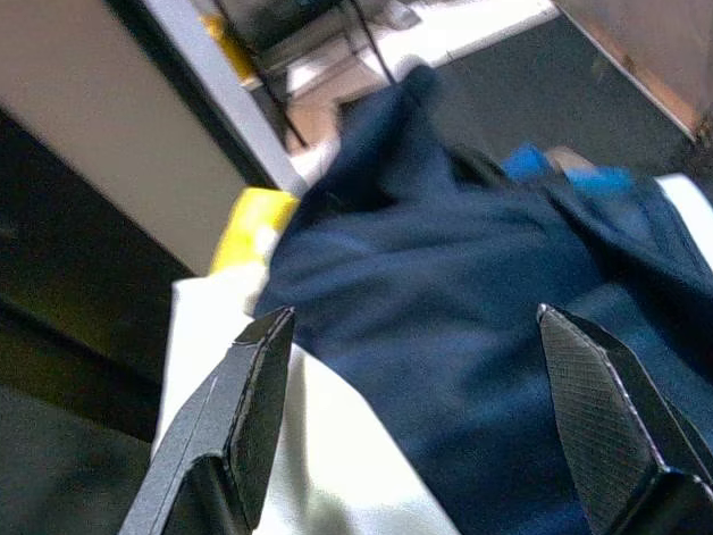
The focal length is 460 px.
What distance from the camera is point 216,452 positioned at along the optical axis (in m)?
0.069

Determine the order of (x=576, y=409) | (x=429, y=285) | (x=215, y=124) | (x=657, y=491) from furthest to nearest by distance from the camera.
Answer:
(x=215, y=124), (x=429, y=285), (x=576, y=409), (x=657, y=491)

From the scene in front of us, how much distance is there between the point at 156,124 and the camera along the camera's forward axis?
2.784 feet

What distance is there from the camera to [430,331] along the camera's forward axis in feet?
0.386

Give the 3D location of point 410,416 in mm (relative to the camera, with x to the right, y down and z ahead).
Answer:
(12, 34, 106)

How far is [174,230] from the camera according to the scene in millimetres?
871

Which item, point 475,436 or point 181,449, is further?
point 475,436

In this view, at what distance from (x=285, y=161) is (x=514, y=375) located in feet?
3.512

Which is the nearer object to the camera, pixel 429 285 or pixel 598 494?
pixel 598 494

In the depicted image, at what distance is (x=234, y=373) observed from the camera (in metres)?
0.083

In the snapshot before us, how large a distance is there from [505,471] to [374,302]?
0.051 metres

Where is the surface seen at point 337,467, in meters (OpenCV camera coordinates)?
(-0.004, 0.046, 0.106)

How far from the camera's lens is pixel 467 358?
10.8 cm

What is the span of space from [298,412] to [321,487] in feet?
0.069

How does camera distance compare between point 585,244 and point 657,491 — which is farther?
point 585,244

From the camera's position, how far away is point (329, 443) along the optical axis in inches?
4.35

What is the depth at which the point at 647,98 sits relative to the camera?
1082 mm

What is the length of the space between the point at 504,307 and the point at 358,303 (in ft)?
0.132

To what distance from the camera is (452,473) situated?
0.099 m

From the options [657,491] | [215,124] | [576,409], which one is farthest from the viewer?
[215,124]

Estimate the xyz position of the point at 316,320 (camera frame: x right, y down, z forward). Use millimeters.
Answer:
(-12, 16, 135)

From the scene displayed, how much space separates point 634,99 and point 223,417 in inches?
51.14

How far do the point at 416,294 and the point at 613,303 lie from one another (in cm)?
5.0
